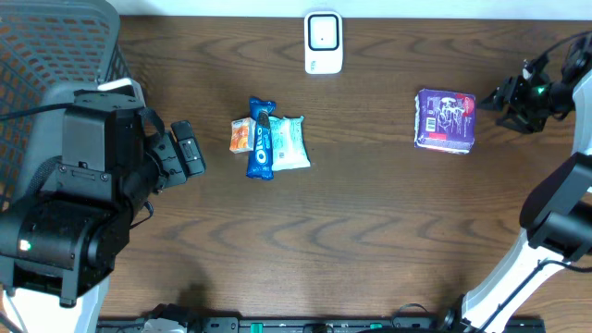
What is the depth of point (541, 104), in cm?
72.4
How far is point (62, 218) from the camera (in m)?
0.320
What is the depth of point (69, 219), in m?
0.320
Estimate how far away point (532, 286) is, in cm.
59.6
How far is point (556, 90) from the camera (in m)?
0.697
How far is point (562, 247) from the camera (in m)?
0.567
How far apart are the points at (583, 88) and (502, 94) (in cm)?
17.6
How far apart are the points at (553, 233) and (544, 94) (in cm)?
29.4
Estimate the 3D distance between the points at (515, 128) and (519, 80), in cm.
9.7
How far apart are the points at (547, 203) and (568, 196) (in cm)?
2.5
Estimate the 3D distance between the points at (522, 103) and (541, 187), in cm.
25.6
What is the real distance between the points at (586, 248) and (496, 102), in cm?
32.9
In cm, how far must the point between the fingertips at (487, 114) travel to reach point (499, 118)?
2.7
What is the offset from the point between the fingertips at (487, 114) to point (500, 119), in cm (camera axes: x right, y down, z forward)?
2.5, 1.2, -0.2
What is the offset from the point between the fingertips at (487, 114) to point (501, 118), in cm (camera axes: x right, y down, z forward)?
2.7, 1.0, -0.3
